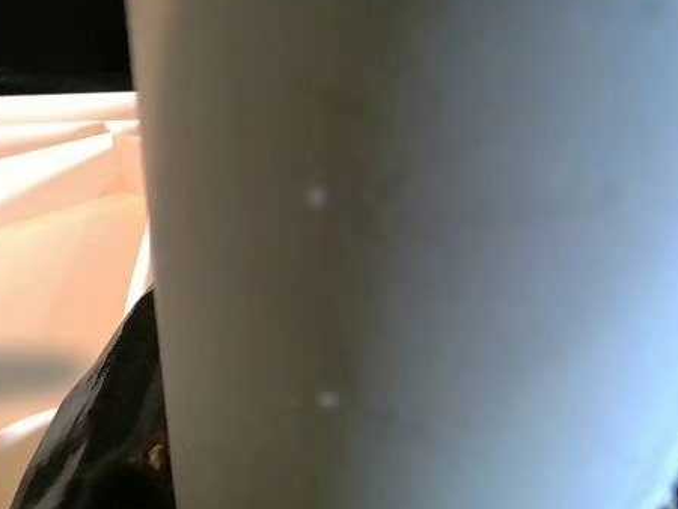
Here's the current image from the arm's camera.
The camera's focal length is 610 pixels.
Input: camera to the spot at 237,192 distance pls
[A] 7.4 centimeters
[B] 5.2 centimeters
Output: B
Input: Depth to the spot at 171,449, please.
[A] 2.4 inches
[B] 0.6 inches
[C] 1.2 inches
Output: A
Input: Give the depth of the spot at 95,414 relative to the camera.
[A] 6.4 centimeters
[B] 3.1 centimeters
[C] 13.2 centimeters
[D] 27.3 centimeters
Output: A
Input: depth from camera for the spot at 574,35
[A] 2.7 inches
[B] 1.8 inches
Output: B
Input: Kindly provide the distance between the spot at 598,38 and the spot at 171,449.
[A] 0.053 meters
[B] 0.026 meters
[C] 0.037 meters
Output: A
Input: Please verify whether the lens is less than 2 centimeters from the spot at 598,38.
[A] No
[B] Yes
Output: A
